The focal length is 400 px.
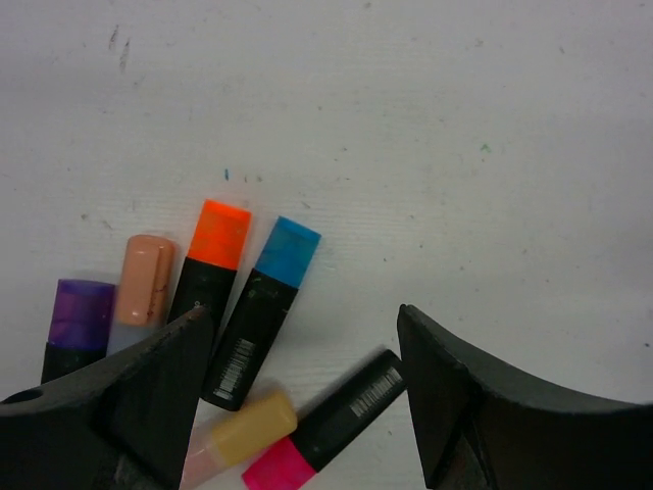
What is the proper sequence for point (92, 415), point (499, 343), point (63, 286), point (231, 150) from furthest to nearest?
point (499, 343) > point (231, 150) > point (63, 286) > point (92, 415)

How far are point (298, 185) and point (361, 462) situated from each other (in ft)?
0.537

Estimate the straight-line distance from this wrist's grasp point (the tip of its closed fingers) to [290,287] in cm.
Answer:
6.4

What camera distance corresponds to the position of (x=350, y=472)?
0.226m

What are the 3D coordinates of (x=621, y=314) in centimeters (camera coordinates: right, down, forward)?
(19.1, 4.4, 25.9)

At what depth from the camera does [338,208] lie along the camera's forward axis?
23.2cm

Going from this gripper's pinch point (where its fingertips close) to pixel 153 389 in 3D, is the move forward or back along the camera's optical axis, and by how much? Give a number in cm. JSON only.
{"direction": "back", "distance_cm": 5.1}

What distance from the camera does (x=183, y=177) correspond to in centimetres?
21.9

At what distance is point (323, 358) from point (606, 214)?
8.18 inches

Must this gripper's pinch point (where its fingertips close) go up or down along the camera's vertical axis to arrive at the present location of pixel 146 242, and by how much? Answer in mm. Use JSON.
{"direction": "up", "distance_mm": 27}

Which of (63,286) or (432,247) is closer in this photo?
(63,286)

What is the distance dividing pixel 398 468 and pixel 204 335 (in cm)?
15.8

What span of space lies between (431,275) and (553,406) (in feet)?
0.588

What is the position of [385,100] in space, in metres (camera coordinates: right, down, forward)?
(0.032, -0.089, 0.240)

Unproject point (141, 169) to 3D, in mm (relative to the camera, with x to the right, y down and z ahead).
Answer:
(-105, -43, 216)

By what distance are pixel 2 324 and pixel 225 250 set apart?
4.71 inches

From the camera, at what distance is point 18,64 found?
209mm

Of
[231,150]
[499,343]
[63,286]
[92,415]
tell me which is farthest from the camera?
[499,343]

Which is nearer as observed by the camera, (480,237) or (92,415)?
(92,415)

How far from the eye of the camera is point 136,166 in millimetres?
215

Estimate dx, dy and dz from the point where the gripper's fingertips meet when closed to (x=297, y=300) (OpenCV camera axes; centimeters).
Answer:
(-1.2, 0.5, 7.8)

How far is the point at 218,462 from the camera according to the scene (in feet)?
0.654

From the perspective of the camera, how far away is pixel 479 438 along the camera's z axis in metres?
0.075

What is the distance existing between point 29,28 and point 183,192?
118mm

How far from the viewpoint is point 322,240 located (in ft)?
0.754

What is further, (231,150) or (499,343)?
(499,343)

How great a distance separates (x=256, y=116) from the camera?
227 mm
